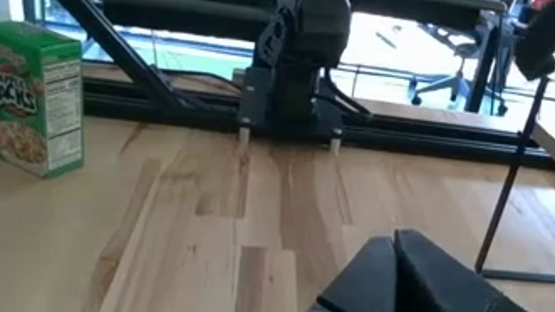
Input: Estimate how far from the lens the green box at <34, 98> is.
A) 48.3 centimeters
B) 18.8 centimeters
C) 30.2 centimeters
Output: A)
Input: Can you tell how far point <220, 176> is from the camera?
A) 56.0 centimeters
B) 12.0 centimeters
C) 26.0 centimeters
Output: A)
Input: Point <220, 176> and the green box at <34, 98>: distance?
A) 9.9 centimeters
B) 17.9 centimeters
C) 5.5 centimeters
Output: B)
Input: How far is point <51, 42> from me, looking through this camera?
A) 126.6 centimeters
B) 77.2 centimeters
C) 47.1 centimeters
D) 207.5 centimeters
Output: C)
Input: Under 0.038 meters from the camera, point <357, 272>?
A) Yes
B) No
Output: B)
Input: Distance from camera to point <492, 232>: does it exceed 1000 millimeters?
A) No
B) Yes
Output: A)
